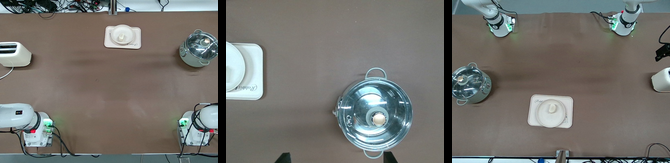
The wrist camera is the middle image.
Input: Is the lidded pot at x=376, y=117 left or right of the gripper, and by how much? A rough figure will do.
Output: Right: 10 centimeters
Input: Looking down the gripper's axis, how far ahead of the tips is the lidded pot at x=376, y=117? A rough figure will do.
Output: Approx. 29 centimeters
